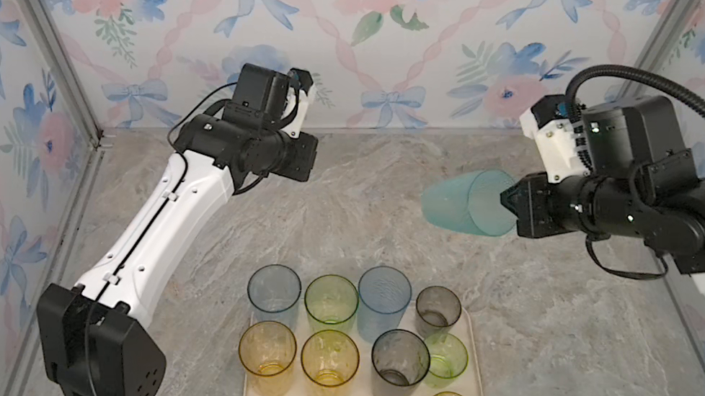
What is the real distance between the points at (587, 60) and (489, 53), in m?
0.214
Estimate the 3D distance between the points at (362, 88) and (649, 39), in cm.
59.2
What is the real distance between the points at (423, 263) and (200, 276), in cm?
42.3
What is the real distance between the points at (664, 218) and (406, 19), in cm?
74.7
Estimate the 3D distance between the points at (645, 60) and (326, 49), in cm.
65.9
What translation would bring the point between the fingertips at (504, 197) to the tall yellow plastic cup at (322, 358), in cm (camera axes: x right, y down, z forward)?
-22.6, 24.9, 15.1
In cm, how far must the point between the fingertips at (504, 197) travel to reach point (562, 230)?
10.4
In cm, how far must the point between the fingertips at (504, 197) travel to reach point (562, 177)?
10.6
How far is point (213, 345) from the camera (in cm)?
91.9
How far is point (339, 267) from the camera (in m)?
1.019
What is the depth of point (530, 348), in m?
0.922
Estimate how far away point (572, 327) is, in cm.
94.5
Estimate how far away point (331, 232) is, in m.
1.075
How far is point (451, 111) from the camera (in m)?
1.254
